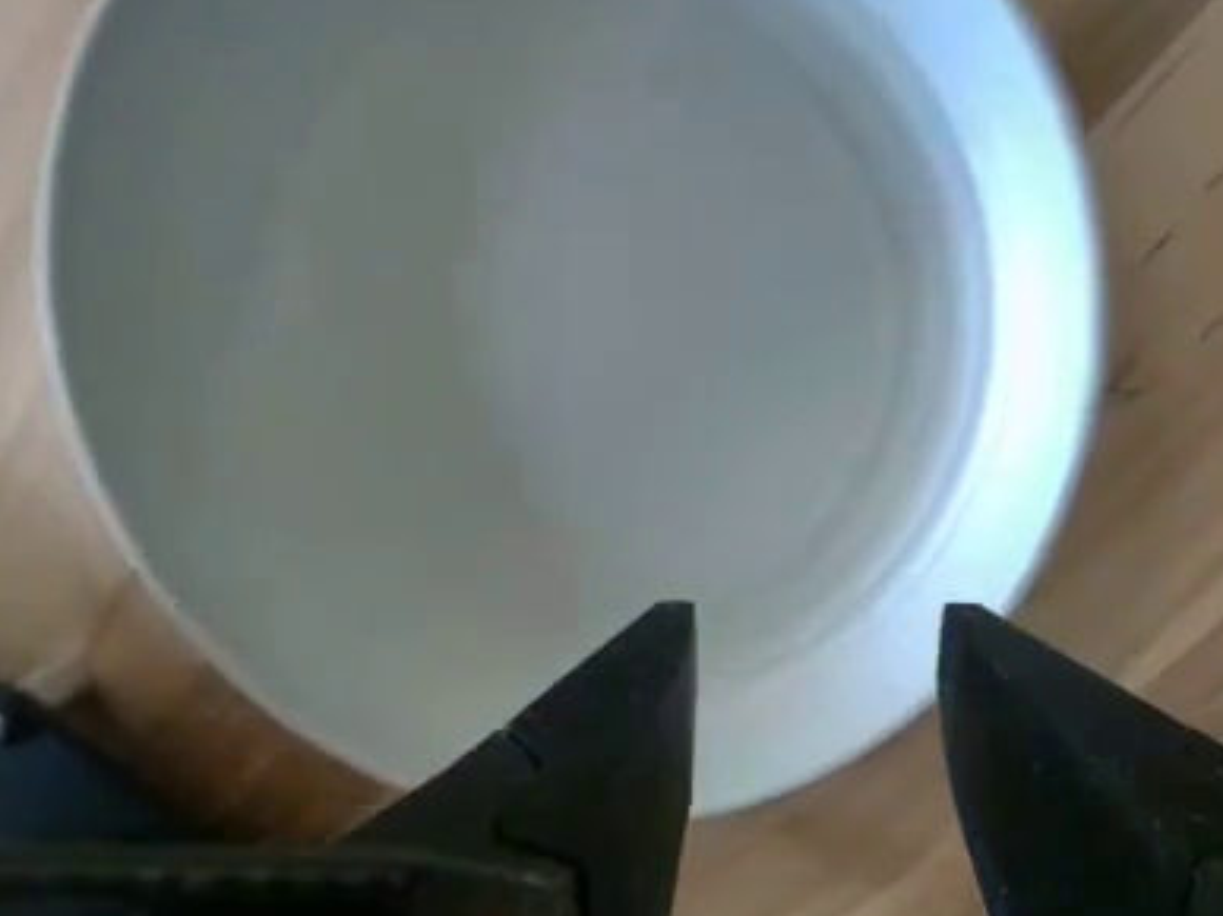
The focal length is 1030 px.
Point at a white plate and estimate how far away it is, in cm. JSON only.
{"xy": [538, 307], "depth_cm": 20.9}
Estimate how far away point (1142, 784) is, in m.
0.067
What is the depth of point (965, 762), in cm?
9.5
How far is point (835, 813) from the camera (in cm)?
23.1
